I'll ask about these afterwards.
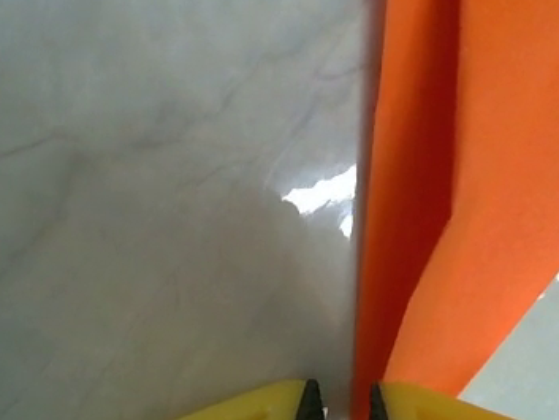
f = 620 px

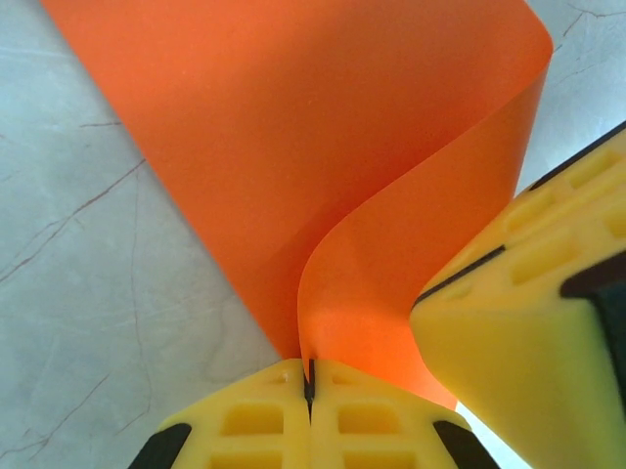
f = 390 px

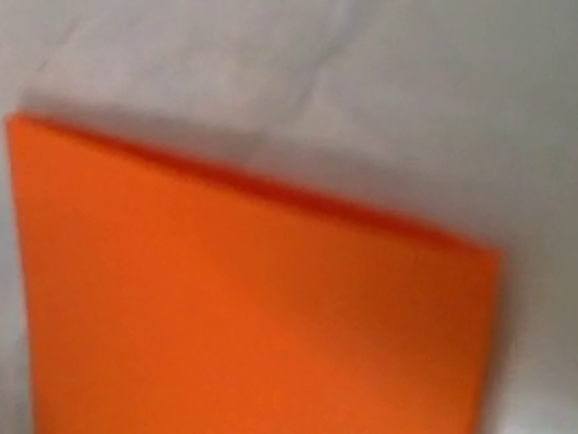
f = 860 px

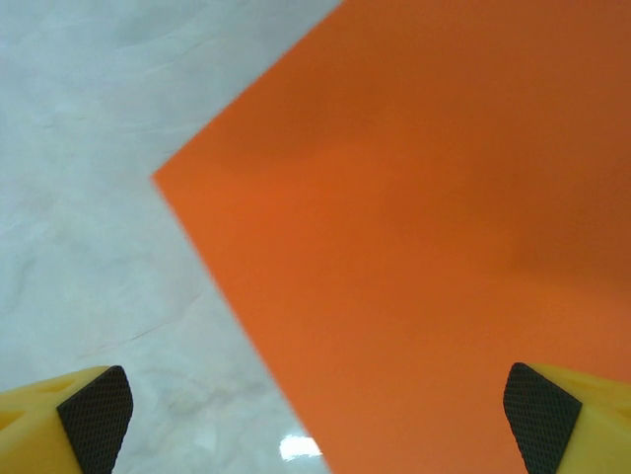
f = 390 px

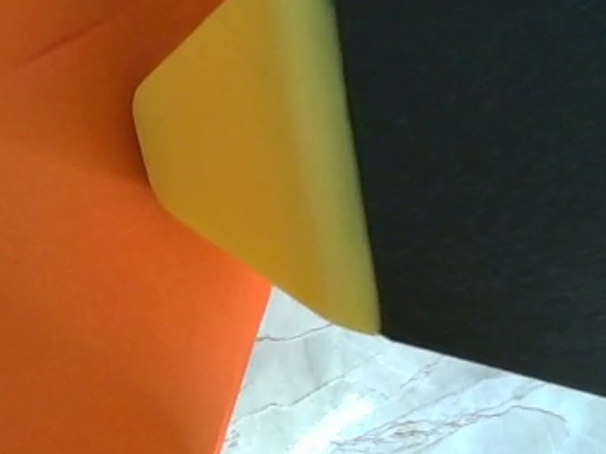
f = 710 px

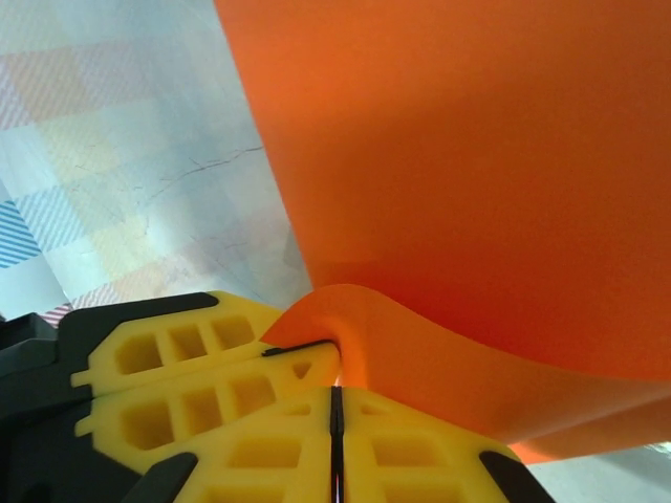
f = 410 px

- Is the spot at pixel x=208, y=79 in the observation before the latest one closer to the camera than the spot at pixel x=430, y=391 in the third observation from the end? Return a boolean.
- True
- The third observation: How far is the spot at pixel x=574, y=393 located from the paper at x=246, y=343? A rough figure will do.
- 2 inches
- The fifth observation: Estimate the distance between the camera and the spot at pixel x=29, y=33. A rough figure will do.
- 3 inches
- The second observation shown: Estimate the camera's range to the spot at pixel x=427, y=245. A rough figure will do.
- 4 inches
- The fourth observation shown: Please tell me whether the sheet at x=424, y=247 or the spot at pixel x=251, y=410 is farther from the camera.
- The spot at pixel x=251, y=410
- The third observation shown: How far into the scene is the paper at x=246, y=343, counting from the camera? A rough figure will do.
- 5 inches
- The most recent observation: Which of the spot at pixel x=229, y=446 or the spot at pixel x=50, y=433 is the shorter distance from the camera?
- The spot at pixel x=229, y=446
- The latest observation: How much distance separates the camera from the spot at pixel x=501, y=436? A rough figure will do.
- 3 inches
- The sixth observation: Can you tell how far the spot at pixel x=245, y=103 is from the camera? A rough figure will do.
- 4 inches
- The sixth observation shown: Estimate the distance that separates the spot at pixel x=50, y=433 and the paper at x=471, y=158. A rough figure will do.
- 4 inches
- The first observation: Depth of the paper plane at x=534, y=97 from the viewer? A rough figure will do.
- 4 inches
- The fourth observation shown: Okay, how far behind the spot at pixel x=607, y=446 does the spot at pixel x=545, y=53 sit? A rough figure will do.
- 2 inches
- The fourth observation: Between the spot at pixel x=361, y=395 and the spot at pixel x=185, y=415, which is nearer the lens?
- The spot at pixel x=361, y=395
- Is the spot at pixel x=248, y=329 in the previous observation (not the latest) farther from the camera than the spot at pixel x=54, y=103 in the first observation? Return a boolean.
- True
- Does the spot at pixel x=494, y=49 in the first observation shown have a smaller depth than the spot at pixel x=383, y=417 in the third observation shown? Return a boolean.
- True
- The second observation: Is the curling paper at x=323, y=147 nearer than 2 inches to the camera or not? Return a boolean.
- False
